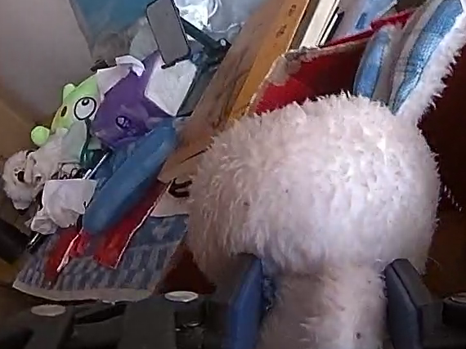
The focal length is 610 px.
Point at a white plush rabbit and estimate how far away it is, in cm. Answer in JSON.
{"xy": [325, 186], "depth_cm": 13.8}
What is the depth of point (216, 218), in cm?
14.6
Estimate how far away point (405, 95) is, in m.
0.166
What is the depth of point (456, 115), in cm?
24.9
